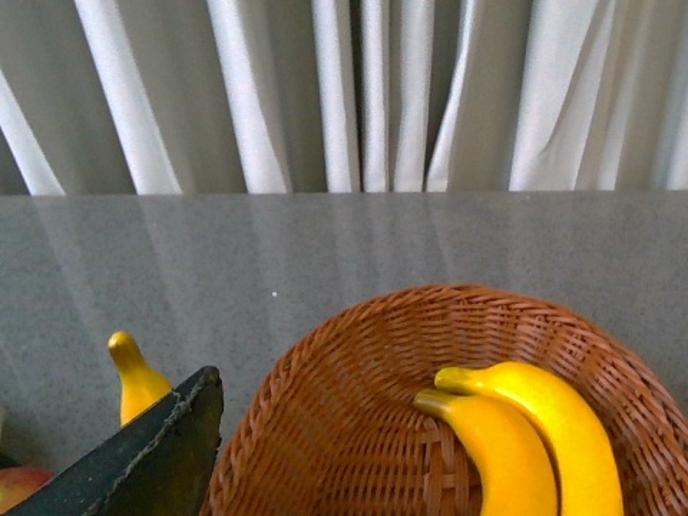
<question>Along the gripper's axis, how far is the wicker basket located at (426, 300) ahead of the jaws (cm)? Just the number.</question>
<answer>25.4</answer>
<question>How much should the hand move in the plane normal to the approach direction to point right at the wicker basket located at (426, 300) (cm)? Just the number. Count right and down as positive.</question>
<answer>[0.1, 15.4]</answer>
